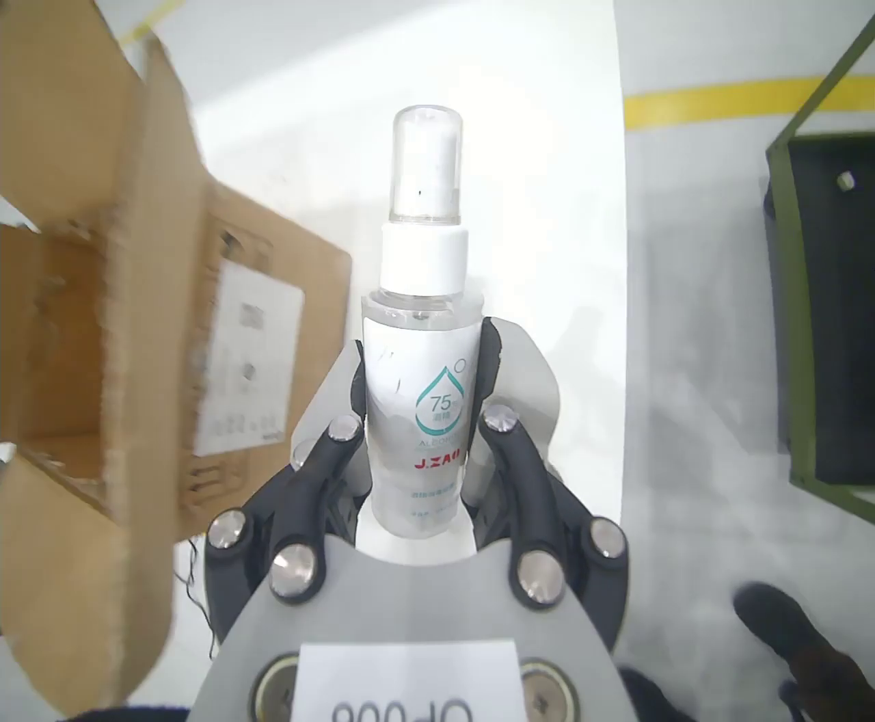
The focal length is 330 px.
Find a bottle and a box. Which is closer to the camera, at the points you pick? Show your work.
Bottle: at (420, 322), depth ≈ 9.0 cm
Box: at (101, 164), depth ≈ 21.2 cm
Comparison: 9.0 < 21.2
Closer: bottle
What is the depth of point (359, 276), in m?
0.34
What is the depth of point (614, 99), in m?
0.25
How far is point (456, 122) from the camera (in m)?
0.08
